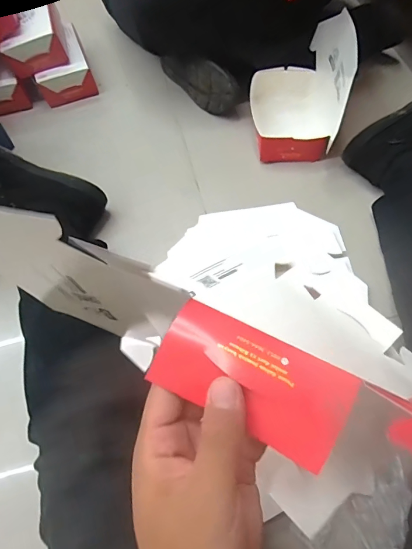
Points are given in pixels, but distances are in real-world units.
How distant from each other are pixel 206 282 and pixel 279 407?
12.89 inches

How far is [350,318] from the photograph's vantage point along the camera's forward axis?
53.2 centimetres

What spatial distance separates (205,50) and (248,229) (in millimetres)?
334

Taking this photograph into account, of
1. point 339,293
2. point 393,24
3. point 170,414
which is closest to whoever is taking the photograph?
point 170,414

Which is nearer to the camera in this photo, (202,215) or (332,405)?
(332,405)

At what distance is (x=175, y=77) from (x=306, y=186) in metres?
0.374

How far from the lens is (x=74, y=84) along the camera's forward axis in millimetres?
827

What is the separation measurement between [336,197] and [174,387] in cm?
56.2

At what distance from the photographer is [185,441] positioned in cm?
23.8

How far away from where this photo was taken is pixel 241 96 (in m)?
0.753

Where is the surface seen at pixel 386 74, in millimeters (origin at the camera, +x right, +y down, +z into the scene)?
(378, -418, 835)

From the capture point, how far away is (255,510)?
241 mm

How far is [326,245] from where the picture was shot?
2.111 feet

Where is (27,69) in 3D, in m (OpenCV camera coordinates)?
(-0.358, -0.412, 0.799)

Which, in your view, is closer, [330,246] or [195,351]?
[195,351]

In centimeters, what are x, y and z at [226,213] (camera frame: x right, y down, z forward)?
(3.5, -10.7, 69.5)

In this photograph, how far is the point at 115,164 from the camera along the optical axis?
809 mm

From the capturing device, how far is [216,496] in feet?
0.651

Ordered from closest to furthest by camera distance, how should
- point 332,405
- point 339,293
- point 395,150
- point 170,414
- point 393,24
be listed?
point 332,405, point 170,414, point 339,293, point 395,150, point 393,24

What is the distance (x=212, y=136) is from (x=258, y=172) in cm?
12.8

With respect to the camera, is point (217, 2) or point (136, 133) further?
point (136, 133)

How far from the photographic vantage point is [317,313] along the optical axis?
53.6 centimetres

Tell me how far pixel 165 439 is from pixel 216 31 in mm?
686
